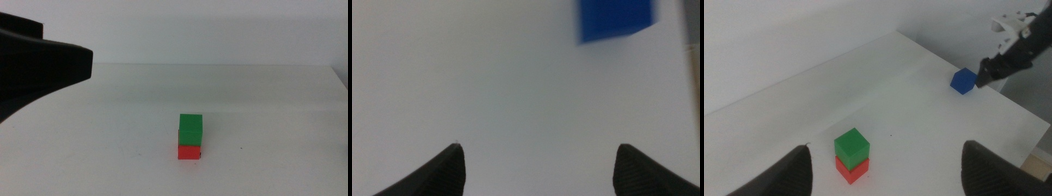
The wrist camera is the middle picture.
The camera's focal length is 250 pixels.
distance, fingertips to the blue cube located at (615, 19) ... 12.9cm
